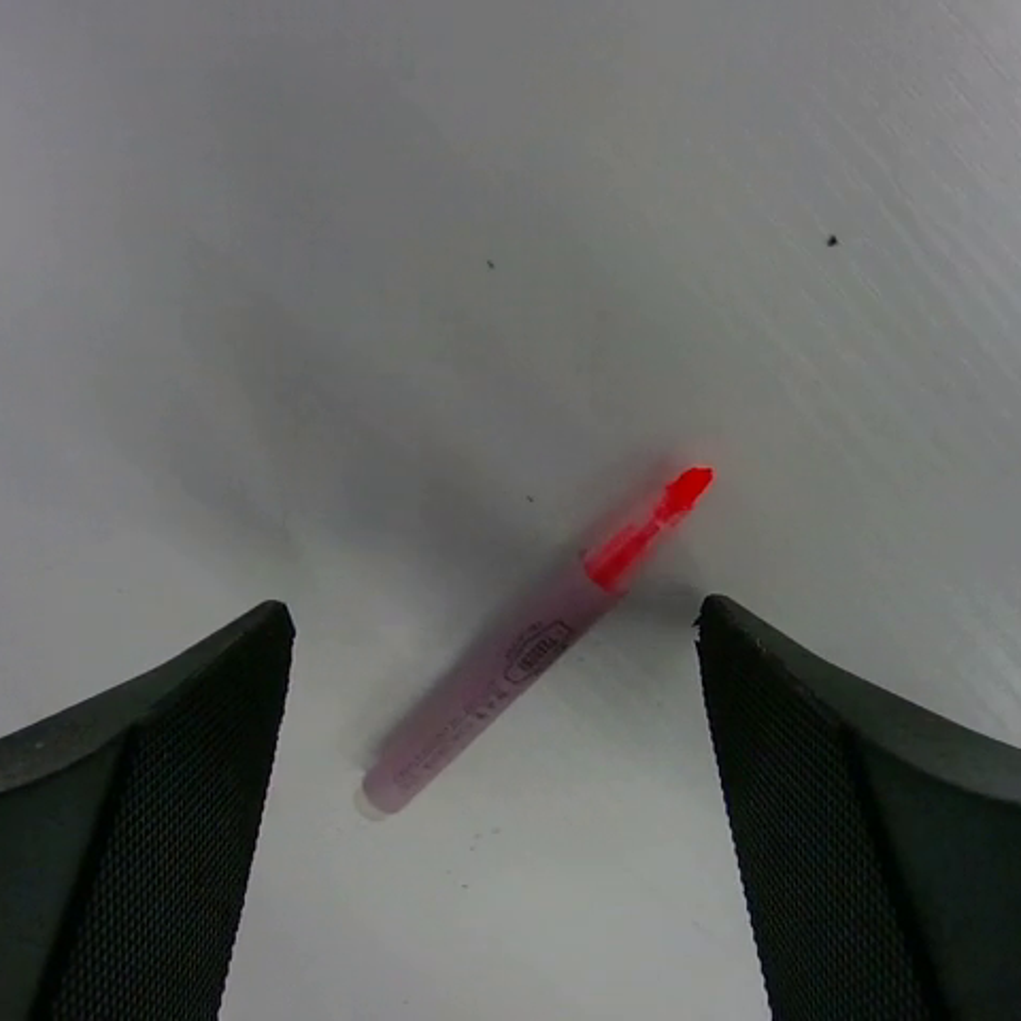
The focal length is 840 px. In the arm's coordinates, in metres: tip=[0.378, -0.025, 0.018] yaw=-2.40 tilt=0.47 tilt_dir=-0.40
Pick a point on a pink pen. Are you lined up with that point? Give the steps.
Pink pen: pixel (494, 675)
Where the gripper would land: (500, 591)
Gap right in the image ≈ -0.001 m
Gap up in the image ≈ -0.018 m
Image right, in the arm's axes = (cos(yaw), sin(yaw)) = (cos(-2.40), sin(-2.40)) = (-0.737, -0.675)
Image up, in the arm's axes = (-sin(yaw), cos(yaw)) = (0.675, -0.737)
Move = gap right * image right + gap up * image up = -0.001 * (-0.737, -0.675) + (-0.018) * (0.675, -0.737) = (-0.011, 0.014) m
Goal = tip + move = (0.378, -0.025) + (-0.011, 0.014) = (0.367, -0.011) m
Length of the move = sqrt((-0.011)^2 + 0.014^2) = 0.018 m
Lined up (within 0.02 m)? 0.018 < 0.02, so yes
